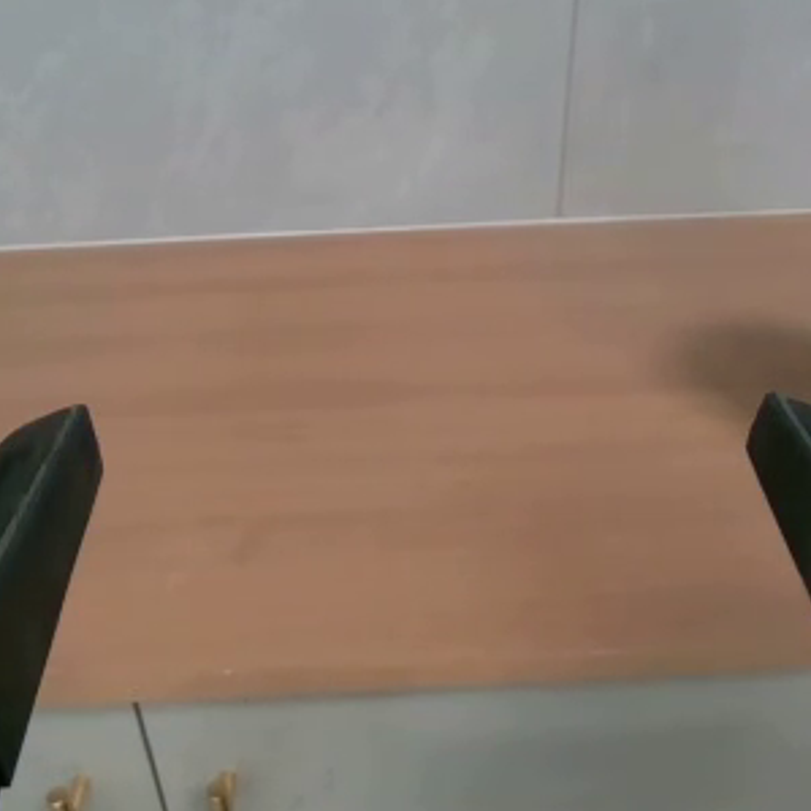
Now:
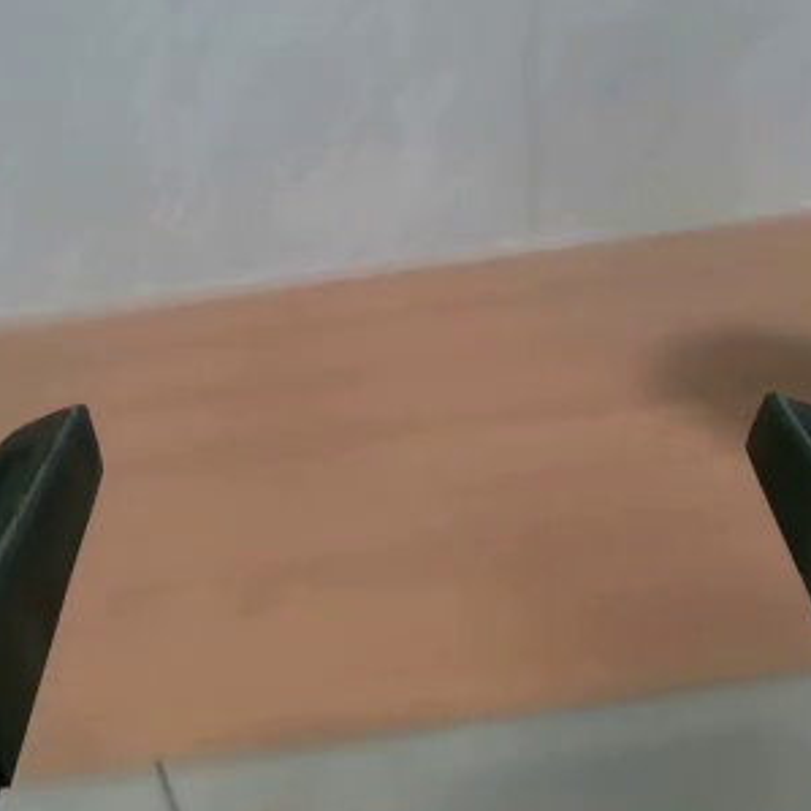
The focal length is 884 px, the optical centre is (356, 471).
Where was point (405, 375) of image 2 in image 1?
[417, 339]
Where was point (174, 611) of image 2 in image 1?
[165, 554]
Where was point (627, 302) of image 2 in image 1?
[648, 287]
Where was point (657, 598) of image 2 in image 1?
[658, 582]
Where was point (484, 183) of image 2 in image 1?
[513, 153]
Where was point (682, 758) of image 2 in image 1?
[667, 745]
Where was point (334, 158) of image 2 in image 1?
[363, 114]
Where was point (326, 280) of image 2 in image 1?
[344, 239]
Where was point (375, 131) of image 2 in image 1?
[407, 89]
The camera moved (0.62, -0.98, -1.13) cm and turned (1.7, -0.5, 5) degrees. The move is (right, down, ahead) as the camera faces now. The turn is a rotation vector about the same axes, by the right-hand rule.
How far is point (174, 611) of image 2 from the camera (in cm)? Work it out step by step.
Same point in image 1: (165, 554)
Lens distortion: small
Corrected for the turn = (165, 554) rotated by (-1.7, 0.5, -5) degrees = (182, 596)
Disparity in y = 596 - 611 = -15 px
Pixels from centre = 596 - 471 = 125 px
Depth = (focal length * move down - pixels from centre * move ahead) / disparity = (884 * (-0.98) - 125 * (-1.13)) / (-15) = (-866.32 - (-141.25)) / (-15) = -725.07 / (-15) = 48.3 cm
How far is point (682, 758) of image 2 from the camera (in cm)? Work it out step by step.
Same point in image 1: (667, 745)
Lens distortion: small
Corrected for the turn = (667, 745) rotated by (-1.7, 0.5, -5) degrees = (703, 746)
Disparity in x = 703 - 682 = 21 px
Pixels from centre = 703 - 356 = 347 px
Depth = (focal length * move right - pixels from centre * move ahead) / disparity = (884 * 0.62 - 347 * (-1.13)) / 21 = (548.08 - (-392.11)) / 21 = 940.19 / 21 = 44.8 cm
